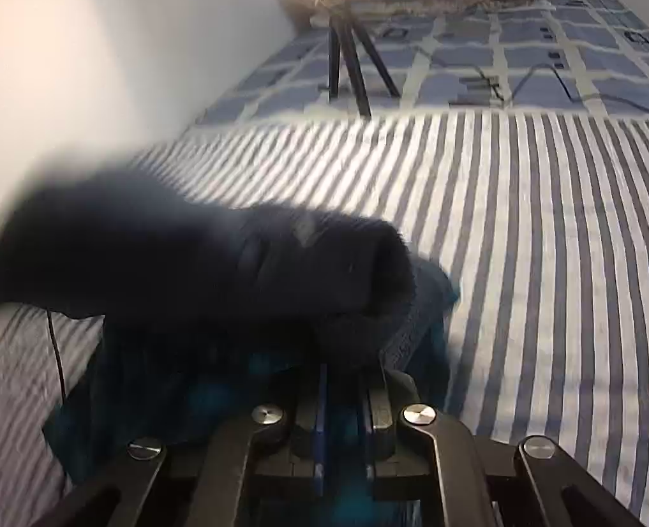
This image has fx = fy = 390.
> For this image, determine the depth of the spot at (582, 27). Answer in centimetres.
62.9cm
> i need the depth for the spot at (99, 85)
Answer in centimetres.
55.2cm
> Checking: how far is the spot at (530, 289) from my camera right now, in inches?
10.7in
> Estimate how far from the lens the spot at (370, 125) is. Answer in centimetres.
49.3cm
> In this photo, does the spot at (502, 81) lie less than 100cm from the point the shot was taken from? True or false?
True
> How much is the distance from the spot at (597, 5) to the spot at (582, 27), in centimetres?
28.2cm
